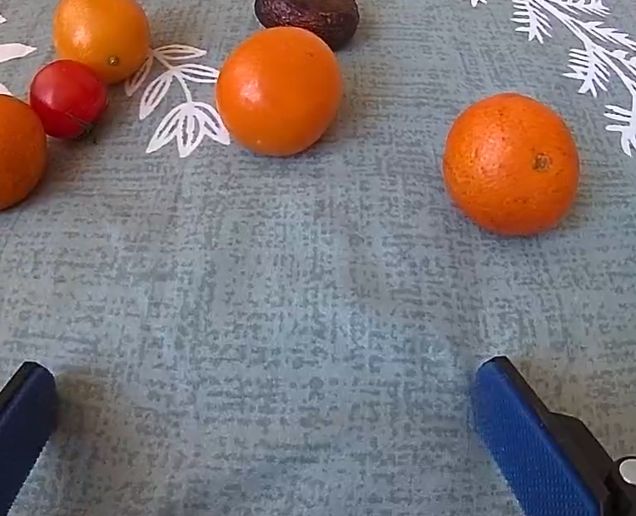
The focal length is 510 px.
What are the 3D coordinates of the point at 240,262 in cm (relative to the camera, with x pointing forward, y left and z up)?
(13.4, 2.0, -0.1)

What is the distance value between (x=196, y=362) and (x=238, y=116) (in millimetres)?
71

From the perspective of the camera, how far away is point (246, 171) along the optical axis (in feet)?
0.508

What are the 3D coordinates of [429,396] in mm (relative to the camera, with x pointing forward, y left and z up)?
(115, -26, -32)

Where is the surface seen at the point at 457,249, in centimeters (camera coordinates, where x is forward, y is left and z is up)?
(13.9, -3.9, 0.2)

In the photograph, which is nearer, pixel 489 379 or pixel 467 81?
pixel 489 379

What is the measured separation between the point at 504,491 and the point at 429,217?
78 mm

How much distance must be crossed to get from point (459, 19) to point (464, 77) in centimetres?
4.1

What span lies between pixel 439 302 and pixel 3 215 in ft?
0.439

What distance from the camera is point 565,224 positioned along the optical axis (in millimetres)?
145

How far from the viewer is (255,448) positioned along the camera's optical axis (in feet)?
0.353

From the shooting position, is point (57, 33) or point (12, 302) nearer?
point (12, 302)

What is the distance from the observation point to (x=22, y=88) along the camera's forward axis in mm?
176

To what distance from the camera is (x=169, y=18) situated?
201 mm

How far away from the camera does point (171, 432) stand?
10.9cm

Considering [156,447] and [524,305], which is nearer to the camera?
[156,447]

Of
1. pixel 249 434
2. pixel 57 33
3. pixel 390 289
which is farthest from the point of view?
pixel 57 33

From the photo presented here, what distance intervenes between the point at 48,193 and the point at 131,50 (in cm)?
6.1

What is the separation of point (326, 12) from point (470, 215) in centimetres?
9.4

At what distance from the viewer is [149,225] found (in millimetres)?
140

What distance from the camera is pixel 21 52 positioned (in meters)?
0.192

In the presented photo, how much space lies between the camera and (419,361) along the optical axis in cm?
12.0

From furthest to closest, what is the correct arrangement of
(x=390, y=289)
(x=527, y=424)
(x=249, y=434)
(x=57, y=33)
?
1. (x=57, y=33)
2. (x=390, y=289)
3. (x=249, y=434)
4. (x=527, y=424)
